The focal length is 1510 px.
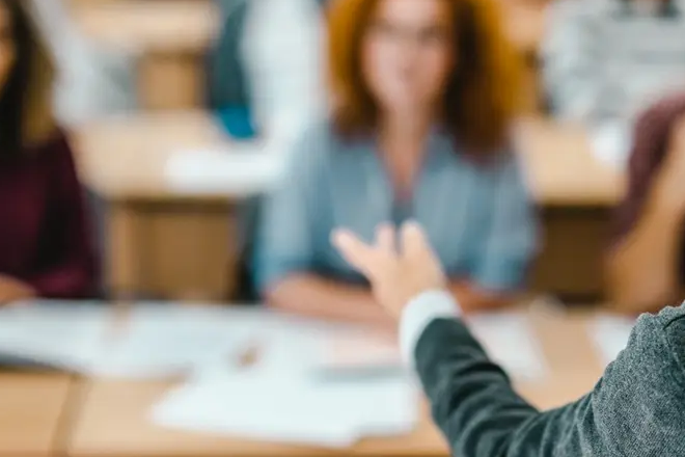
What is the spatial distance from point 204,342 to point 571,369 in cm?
57

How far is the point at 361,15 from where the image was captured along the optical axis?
2.60 metres

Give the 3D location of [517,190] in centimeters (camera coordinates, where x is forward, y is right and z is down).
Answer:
(268, 31, -7)

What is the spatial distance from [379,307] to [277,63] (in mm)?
1691

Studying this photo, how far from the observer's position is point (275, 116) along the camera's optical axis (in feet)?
13.0

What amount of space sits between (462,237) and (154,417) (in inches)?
30.5

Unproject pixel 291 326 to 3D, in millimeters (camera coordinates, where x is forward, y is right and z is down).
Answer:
(2476, -84, 161)

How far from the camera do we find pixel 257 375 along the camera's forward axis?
2.24 metres

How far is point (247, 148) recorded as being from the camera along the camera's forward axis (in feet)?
12.0

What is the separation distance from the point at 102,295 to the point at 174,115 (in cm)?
108

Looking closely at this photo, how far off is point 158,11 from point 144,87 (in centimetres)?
54

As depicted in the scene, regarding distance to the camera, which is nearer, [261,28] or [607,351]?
[607,351]

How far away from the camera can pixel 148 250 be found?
11.4 feet

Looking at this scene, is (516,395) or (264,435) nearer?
(516,395)

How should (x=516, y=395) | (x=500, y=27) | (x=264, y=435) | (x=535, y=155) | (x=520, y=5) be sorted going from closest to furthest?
(x=516, y=395), (x=264, y=435), (x=500, y=27), (x=535, y=155), (x=520, y=5)

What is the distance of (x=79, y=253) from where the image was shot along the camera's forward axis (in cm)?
278

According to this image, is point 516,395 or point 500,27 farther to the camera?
point 500,27

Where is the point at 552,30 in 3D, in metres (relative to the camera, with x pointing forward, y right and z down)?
(4.51, 0.63, -0.59)

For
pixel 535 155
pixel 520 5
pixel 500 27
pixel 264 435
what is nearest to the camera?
pixel 264 435

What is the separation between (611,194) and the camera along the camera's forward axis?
11.0 ft

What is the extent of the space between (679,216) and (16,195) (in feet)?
3.95

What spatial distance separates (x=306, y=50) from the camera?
13.2 feet

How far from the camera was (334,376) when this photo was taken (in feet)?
7.31
